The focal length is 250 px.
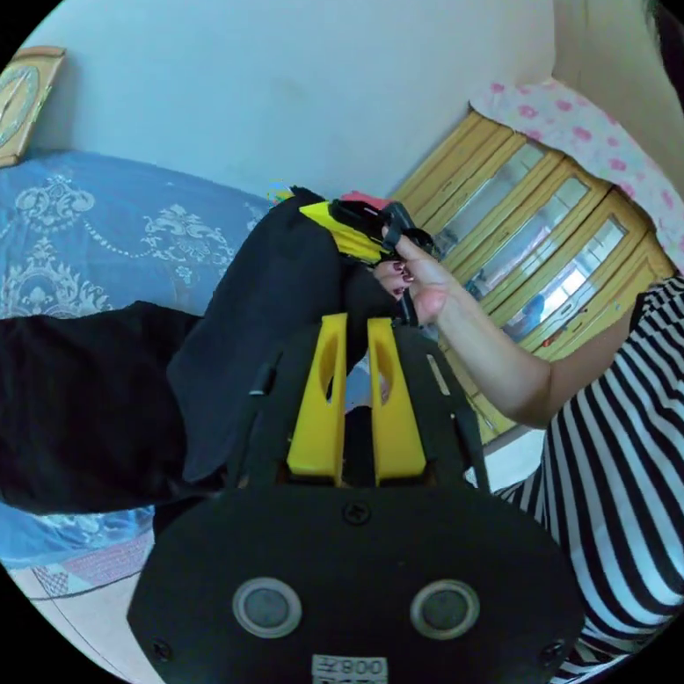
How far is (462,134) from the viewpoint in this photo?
1.57 m

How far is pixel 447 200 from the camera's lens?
70.49 inches

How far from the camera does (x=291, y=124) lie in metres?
1.10

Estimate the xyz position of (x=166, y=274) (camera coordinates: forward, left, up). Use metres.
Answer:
(0.615, 0.521, 0.188)

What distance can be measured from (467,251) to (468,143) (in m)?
1.03

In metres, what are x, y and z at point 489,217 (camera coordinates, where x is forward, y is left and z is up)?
(1.616, -1.177, 0.992)

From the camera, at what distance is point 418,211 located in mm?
1960

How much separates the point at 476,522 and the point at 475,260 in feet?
6.92

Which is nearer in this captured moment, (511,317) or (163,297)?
(163,297)

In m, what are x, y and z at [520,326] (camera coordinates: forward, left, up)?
(1.589, -1.362, 0.101)

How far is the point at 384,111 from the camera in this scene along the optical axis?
1263mm

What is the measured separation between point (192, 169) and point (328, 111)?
2.913 ft

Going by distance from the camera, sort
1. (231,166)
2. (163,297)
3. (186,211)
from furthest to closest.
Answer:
(231,166), (186,211), (163,297)

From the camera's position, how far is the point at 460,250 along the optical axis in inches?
71.06

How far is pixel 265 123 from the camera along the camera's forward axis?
1022mm

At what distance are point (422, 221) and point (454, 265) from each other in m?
0.49

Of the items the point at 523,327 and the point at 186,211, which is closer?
the point at 186,211

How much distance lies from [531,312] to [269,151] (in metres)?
2.13

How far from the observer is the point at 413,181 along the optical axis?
1947 millimetres

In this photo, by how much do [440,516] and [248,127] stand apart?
1630 millimetres

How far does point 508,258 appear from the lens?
5.198 feet

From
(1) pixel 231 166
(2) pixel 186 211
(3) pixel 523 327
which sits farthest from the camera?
(3) pixel 523 327

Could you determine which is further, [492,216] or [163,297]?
[492,216]
